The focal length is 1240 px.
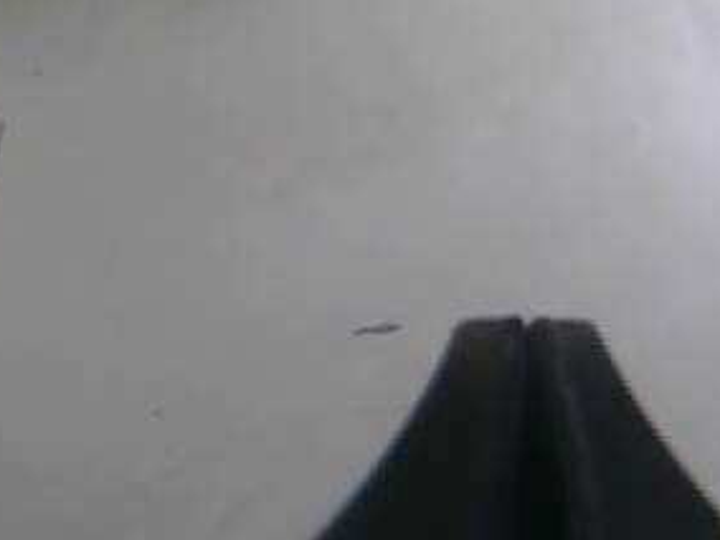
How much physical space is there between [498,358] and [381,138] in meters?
0.250

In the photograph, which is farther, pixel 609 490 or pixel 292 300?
pixel 292 300

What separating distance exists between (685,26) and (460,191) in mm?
115

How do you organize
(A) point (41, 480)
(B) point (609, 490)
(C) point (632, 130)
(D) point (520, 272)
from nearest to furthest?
(B) point (609, 490), (A) point (41, 480), (D) point (520, 272), (C) point (632, 130)

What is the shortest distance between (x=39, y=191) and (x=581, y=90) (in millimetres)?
168

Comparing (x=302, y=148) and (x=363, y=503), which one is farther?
(x=302, y=148)

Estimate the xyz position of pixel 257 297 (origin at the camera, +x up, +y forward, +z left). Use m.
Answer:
(-0.007, 0.330, 0.026)

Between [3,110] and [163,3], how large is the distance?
0.165 feet

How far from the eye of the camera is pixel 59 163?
314mm

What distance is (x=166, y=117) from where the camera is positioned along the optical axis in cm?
32.8

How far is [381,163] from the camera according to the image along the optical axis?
352mm

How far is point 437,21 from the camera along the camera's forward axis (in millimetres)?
370

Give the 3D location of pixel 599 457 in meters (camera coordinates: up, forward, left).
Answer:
(-0.013, 0.091, -0.017)

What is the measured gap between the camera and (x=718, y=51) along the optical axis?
1.371ft

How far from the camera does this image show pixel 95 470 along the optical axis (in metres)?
0.306

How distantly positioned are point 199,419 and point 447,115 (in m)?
0.112

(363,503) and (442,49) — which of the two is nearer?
(363,503)

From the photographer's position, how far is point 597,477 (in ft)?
0.291

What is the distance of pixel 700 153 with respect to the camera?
0.405 metres

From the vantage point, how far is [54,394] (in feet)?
0.999

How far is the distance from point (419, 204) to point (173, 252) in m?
0.071

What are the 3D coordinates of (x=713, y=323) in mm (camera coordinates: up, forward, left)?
(-18, 392, -112)

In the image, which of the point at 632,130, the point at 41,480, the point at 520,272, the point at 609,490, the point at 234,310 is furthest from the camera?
the point at 632,130
